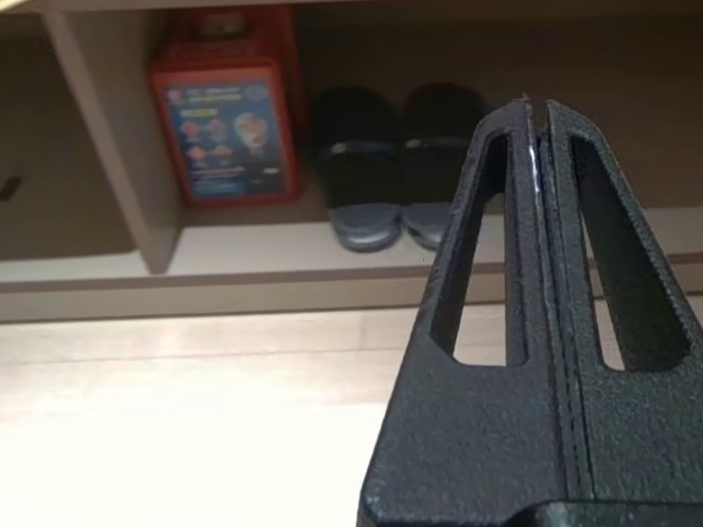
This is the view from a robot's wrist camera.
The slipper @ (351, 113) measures 9.6 centimetres across.
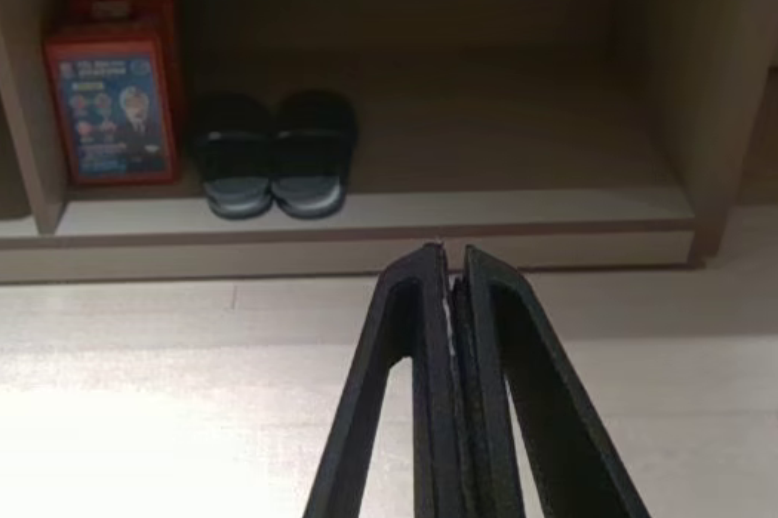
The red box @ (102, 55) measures 13.8 centimetres across.
